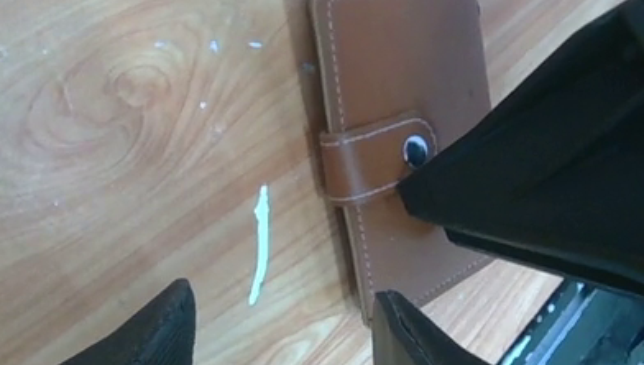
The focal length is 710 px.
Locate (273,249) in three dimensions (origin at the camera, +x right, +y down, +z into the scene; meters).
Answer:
(-0.014, 0.020, 0.207)

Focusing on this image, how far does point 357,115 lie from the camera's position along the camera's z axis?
0.212 m

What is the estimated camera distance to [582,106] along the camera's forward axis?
0.597 ft

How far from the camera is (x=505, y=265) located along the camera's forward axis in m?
0.290

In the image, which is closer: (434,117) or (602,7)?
(434,117)

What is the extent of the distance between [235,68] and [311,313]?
7.7 cm

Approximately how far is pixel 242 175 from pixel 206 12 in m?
0.045

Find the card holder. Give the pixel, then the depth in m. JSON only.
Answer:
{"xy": [411, 60], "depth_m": 0.229}

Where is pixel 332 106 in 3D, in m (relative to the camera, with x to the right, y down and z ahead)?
(0.003, -0.022, 0.208)

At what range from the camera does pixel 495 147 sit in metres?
0.194

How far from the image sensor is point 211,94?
0.190 meters

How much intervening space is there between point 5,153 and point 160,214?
42 millimetres

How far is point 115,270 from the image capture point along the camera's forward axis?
17.2 centimetres

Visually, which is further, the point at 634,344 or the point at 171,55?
the point at 634,344

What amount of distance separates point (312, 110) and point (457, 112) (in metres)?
0.057

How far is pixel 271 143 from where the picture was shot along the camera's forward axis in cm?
20.5

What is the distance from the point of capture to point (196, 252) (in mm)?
189

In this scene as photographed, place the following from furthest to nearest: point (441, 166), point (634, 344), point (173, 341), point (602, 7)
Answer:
point (634, 344) > point (602, 7) > point (441, 166) > point (173, 341)
